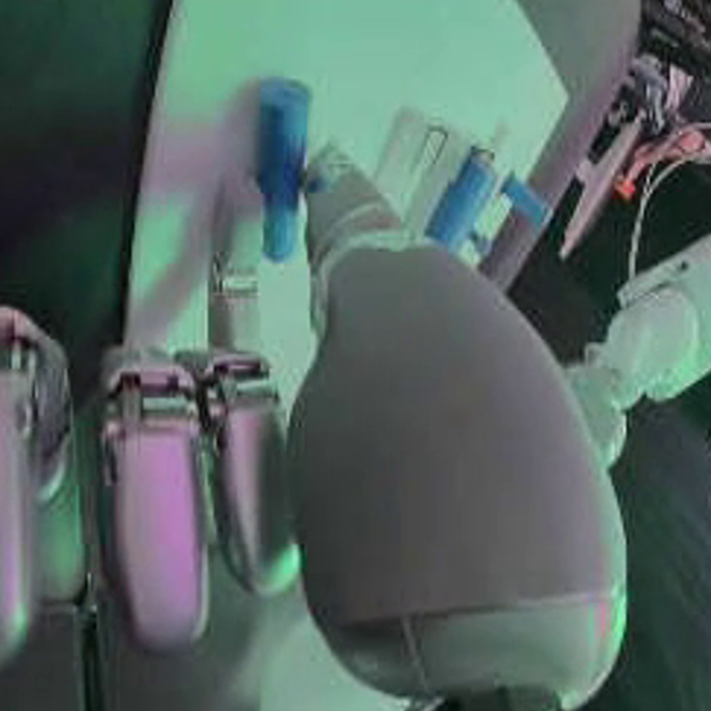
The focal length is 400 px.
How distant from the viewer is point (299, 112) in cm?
9.7

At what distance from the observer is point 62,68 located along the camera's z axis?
0.061 metres

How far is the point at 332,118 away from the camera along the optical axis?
131mm

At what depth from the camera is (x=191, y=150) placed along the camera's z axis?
3.86 inches

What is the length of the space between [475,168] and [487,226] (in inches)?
6.46

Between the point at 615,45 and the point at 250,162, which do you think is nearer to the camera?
the point at 250,162

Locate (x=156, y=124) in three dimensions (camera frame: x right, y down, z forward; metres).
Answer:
(-0.050, -0.047, 0.085)

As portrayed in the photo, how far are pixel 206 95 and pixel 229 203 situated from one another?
0.091 feet

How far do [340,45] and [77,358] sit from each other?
0.399 ft

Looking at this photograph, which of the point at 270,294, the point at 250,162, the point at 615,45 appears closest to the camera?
the point at 250,162

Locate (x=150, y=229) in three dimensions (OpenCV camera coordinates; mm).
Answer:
(-60, -29, 103)

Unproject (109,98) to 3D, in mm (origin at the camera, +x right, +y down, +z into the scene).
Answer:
(-58, -49, 74)

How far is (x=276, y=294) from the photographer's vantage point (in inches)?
6.68

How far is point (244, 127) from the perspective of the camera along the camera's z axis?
10.7 centimetres

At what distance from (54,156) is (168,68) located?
0.033m

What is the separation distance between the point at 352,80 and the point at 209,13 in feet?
0.203

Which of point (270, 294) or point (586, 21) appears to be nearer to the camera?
point (270, 294)

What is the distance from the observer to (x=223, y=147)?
10.6 centimetres

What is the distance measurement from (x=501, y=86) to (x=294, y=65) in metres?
0.166

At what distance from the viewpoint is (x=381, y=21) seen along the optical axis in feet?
0.391

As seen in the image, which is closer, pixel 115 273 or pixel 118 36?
pixel 118 36

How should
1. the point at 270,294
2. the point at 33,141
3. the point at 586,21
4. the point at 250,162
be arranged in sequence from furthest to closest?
the point at 586,21 > the point at 270,294 > the point at 250,162 > the point at 33,141

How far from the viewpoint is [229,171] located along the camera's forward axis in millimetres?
113
